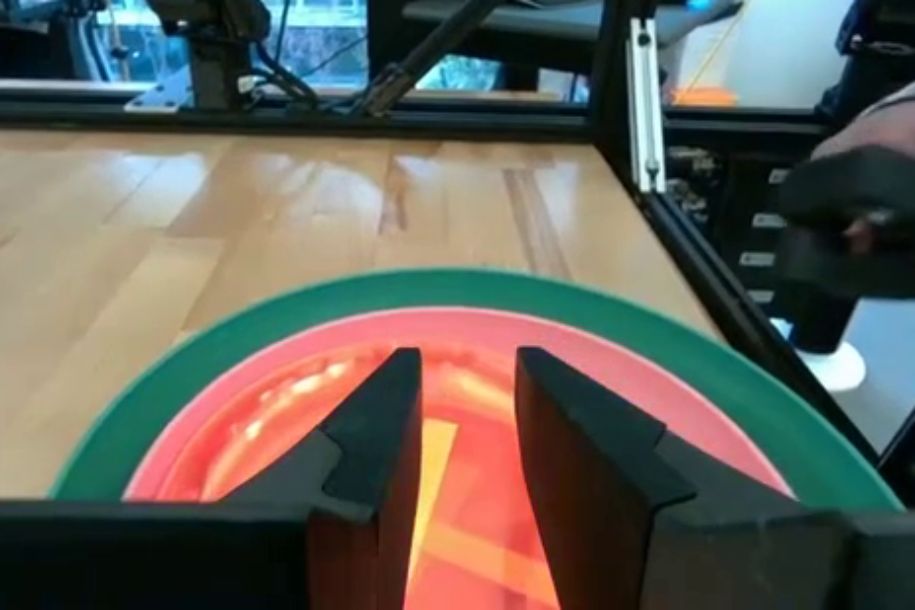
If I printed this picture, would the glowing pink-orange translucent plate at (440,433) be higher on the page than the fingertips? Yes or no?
No
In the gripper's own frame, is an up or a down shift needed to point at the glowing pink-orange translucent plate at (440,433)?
Down
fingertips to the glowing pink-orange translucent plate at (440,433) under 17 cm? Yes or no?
Yes
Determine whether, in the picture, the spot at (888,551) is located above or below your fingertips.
Below
